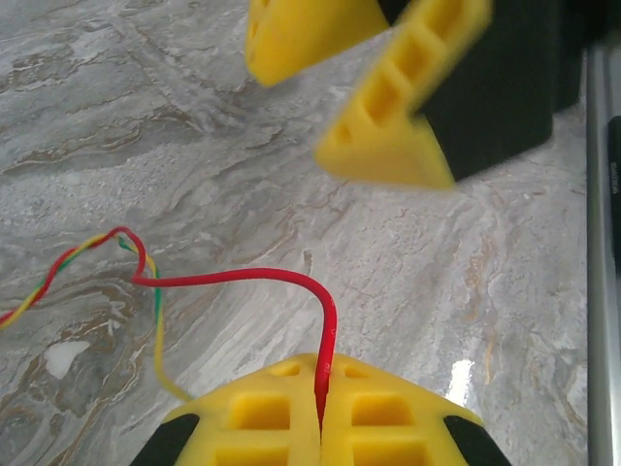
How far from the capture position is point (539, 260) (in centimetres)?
29.1

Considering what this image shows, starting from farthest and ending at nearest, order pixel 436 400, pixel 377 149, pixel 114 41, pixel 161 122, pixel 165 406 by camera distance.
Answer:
pixel 114 41 > pixel 161 122 > pixel 165 406 > pixel 377 149 > pixel 436 400

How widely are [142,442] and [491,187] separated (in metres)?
0.310

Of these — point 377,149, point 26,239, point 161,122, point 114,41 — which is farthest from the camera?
point 114,41

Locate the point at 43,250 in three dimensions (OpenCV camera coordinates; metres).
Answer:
(-0.169, 0.011, 0.234)

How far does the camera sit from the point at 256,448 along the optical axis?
58mm

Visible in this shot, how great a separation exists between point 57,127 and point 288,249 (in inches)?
8.03

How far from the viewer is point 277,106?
0.340 metres

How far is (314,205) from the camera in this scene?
0.286 meters

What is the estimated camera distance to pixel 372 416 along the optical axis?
2.81 inches

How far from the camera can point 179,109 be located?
1.047 feet

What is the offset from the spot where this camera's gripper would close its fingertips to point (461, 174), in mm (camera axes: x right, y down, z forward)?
(39, -52, 13)

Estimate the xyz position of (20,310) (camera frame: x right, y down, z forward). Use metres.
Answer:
(-0.167, 0.043, 0.214)

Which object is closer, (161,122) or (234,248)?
(234,248)

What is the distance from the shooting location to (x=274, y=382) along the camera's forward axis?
75 mm

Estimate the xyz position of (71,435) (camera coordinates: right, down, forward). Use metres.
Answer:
(-0.120, 0.099, 0.186)

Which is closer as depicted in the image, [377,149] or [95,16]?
[377,149]

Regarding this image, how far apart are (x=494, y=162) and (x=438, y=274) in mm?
173

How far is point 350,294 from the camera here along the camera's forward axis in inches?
9.87

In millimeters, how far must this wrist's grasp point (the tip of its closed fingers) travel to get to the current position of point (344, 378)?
18

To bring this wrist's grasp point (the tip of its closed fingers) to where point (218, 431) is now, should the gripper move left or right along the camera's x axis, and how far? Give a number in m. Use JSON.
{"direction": "left", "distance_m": 0.016}

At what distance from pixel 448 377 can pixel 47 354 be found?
0.229m

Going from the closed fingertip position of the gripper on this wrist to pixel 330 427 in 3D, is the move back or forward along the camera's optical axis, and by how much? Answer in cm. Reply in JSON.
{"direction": "back", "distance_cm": 3.3}

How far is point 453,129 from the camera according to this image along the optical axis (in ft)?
0.296

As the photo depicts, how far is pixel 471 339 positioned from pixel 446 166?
18.2cm

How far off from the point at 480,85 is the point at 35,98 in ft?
1.145

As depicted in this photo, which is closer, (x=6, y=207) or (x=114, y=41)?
(x=6, y=207)
